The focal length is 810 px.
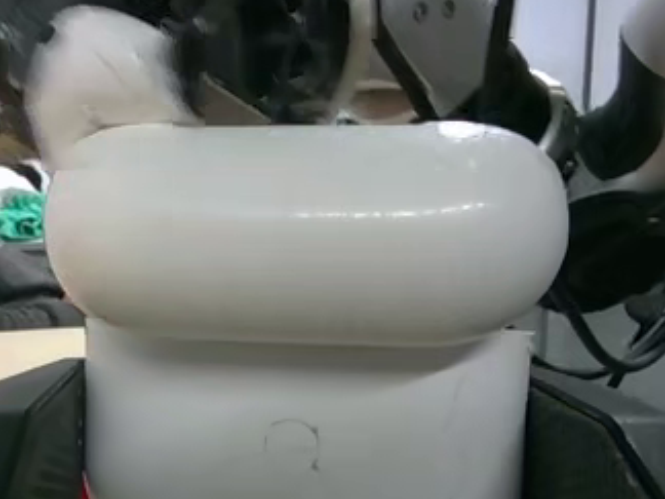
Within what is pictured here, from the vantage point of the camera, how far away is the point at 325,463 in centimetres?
8.2

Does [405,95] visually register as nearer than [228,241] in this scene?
No

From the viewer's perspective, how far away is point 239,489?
8.3 cm

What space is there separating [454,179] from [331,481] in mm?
33

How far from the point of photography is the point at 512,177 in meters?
0.083

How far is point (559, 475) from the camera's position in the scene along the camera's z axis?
0.281 ft

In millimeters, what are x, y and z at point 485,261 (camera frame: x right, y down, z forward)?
(14, 1, 78)

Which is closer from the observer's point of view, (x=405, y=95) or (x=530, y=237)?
(x=530, y=237)

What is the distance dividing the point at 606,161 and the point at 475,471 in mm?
283

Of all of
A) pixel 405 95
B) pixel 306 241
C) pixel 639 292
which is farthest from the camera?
pixel 639 292

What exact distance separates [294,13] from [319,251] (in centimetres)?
12.5

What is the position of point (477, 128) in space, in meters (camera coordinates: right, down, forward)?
(0.015, -0.012, 0.088)

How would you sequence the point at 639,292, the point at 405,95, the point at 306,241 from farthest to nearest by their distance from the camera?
1. the point at 639,292
2. the point at 405,95
3. the point at 306,241

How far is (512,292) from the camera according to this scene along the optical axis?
0.264 feet

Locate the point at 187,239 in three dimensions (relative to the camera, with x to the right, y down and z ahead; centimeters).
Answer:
(-1.4, -0.1, 7.9)

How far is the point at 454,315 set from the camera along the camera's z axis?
0.079 meters

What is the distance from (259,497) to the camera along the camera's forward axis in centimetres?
8.3

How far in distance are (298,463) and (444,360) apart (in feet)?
0.060

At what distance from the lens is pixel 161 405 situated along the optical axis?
0.084m

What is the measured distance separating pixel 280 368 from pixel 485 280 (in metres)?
0.022

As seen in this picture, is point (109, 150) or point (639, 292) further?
point (639, 292)

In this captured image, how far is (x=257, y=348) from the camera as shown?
0.084 m
